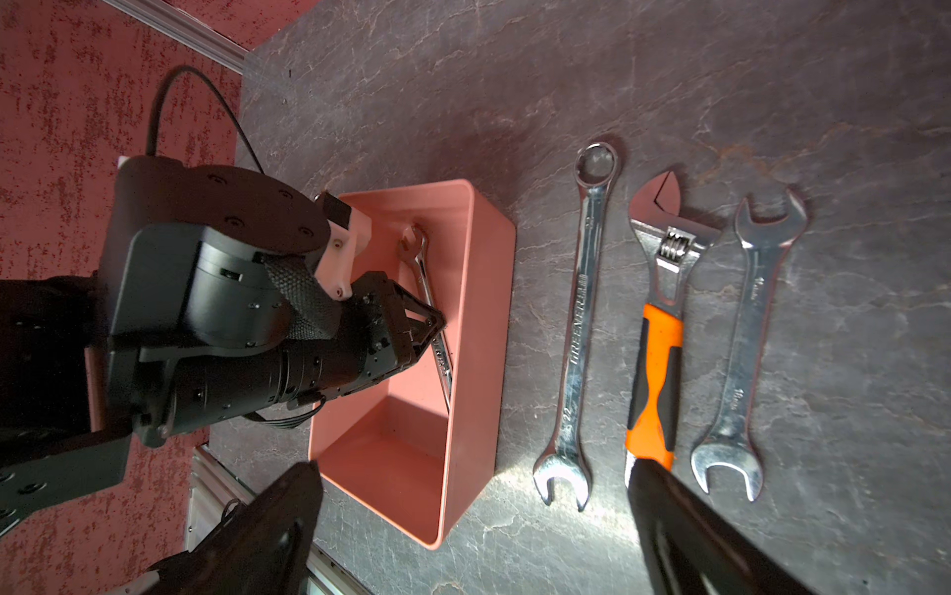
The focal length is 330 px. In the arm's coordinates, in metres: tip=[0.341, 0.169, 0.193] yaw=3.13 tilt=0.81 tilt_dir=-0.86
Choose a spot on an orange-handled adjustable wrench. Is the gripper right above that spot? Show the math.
Orange-handled adjustable wrench: at (675, 240)
Where the gripper would land: (615, 392)
Offset right in the picture ≈ 0.044 m
Offset up in the picture ≈ 0.098 m
Picture right, in the arm's axes = (cos(yaw), sin(yaw)) = (cos(3.13), sin(3.13)) = (-1.000, 0.012)
Picture up, in the arm's axes = (-sin(yaw), cos(yaw)) = (-0.012, -1.000)
Move = offset right × picture right + offset up × picture up = 0.044 × (-1.000, 0.012) + 0.098 × (-0.012, -1.000) = (-0.045, -0.097) m
New position = tip + move = (0.341, 0.169) + (-0.045, -0.097) = (0.296, 0.072) m
Distance to move = √((-0.045)² + (-0.097)²) = 0.107 m
Lined up (within 0.02 m)? 0.107 ≥ 0.02, so no
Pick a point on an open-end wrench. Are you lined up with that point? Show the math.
Open-end wrench: at (559, 463)
Where the gripper would land: (615, 392)
Offset right in the picture ≈ -0.041 m
Offset up in the picture ≈ -0.054 m
Picture right, in the arm's axes = (cos(yaw), sin(yaw)) = (cos(3.13), sin(3.13)) = (-1.000, 0.012)
Picture up, in the arm's axes = (-sin(yaw), cos(yaw)) = (-0.012, -1.000)
Move = offset right × picture right + offset up × picture up = -0.041 × (-1.000, 0.012) + (-0.054) × (-0.012, -1.000) = (0.042, 0.054) m
New position = tip + move = (0.341, 0.169) + (0.042, 0.054) = (0.383, 0.223) m
Distance to move = √(0.042² + 0.054²) = 0.068 m
Lined up (within 0.02 m)? 0.068 ≥ 0.02, so no
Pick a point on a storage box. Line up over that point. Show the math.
Storage box: at (407, 457)
Where the gripper would land: (615, 392)
Offset right in the picture ≈ -0.187 m
Offset up in the picture ≈ -0.073 m
Picture right, in the arm's axes = (cos(yaw), sin(yaw)) = (cos(3.13), sin(3.13)) = (-1.000, 0.012)
Picture up, in the arm's axes = (-sin(yaw), cos(yaw)) = (-0.012, -1.000)
Move = offset right × picture right + offset up × picture up = -0.187 × (-1.000, 0.012) + (-0.073) × (-0.012, -1.000) = (0.188, 0.071) m
New position = tip + move = (0.341, 0.169) + (0.188, 0.071) = (0.529, 0.240) m
Distance to move = √(0.188² + 0.071²) = 0.201 m
Lined up before moving (within 0.02 m)? 0.201 ≥ 0.02, so no
